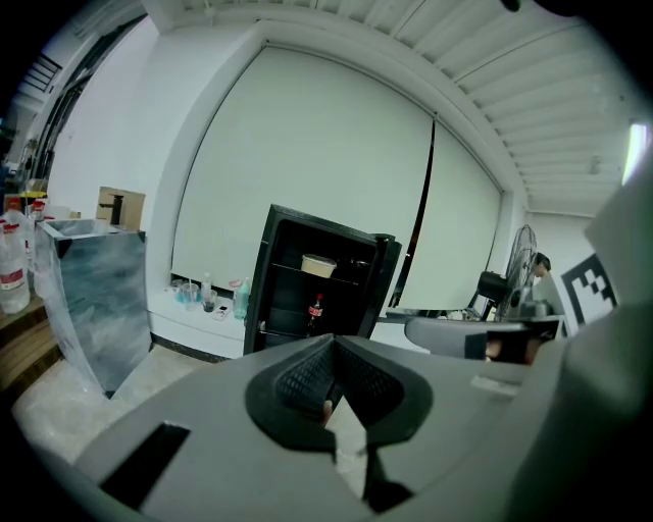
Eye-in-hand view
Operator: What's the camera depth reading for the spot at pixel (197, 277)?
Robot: 85 centimeters.
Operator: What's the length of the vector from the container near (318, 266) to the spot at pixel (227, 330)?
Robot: 78 centimeters.
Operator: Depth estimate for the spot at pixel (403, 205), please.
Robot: 115 centimeters.
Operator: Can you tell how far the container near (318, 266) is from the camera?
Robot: 48 centimeters.
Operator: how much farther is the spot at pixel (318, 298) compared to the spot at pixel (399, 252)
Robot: 21 centimeters.
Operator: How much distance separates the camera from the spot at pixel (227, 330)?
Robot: 79 centimeters.
